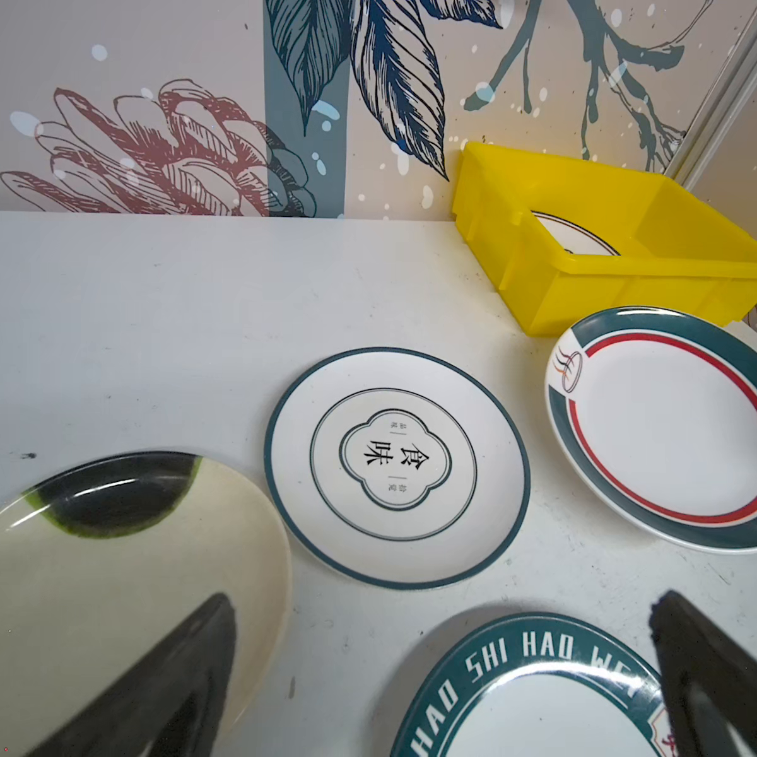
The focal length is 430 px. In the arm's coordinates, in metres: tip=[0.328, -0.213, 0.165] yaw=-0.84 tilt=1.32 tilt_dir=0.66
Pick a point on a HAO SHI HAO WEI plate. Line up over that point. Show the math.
HAO SHI HAO WEI plate: pixel (527, 688)
Spot straight below the gripper: (349, 754)
Offset right in the picture ≈ 0.090 m
Offset up in the picture ≈ 0.027 m
Picture right, in the arm's axes = (cos(yaw), sin(yaw)) = (cos(-0.84), sin(-0.84)) = (0.667, -0.745)
Picture up, in the arm's axes = (-sin(yaw), cos(yaw)) = (0.745, 0.667)
Move = offset right × picture right + offset up × picture up = 0.090 × (0.667, -0.745) + 0.027 × (0.745, 0.667) = (0.080, -0.049) m
New position = tip + move = (0.328, -0.213) + (0.080, -0.049) = (0.408, -0.262) m
Distance to move = √(0.080² + (-0.049)²) = 0.094 m
Already lined up (within 0.02 m)? 0.094 ≥ 0.02, so no
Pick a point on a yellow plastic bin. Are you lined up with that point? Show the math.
Yellow plastic bin: pixel (624, 289)
Spot straight below the gripper: (349, 754)
Offset right in the picture ≈ 0.221 m
Offset up in the picture ≈ 0.340 m
Picture right, in the arm's axes = (cos(yaw), sin(yaw)) = (cos(-0.84), sin(-0.84)) = (0.667, -0.745)
Picture up, in the arm's axes = (-sin(yaw), cos(yaw)) = (0.745, 0.667)
Move = offset right × picture right + offset up × picture up = 0.221 × (0.667, -0.745) + 0.340 × (0.745, 0.667) = (0.401, 0.062) m
New position = tip + move = (0.328, -0.213) + (0.401, 0.062) = (0.729, -0.151) m
Distance to move = √(0.401² + 0.062²) = 0.406 m
Lined up (within 0.02 m)? 0.406 ≥ 0.02, so no
